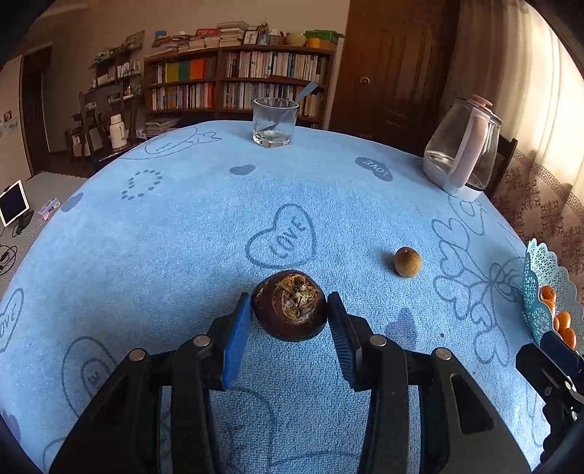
Q1. Work out how far the dark brown fruit at 289,305 is from point 288,375.
A1. approx. 48 mm

Q2. What's the camera's distance to the dark brown fruit at 289,305?
A2. approx. 108 mm

Q3. Am I right that point 408,412 is closer to the camera than point 218,159, or not?
A3. yes

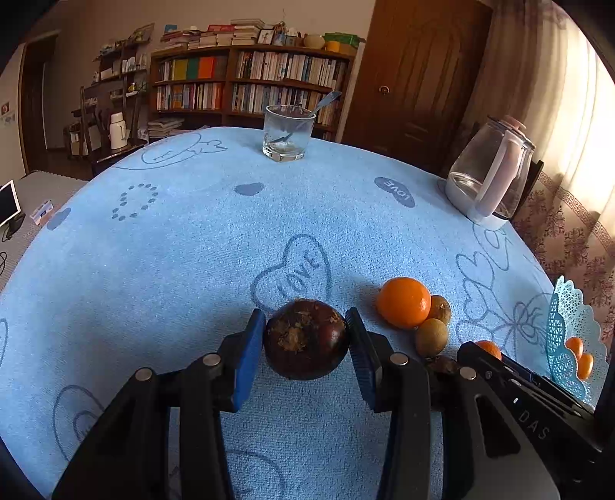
Q4. Work out how far the dark fruit at 305,339 is from point 469,84.
A4. approx. 1935 mm

Q5. What's the camera's distance to the dark fruit at 305,339?
A5. approx. 103 mm

Q6. Am I right that point 449,244 is closer to the camera than point 369,61, or not?
A6. yes

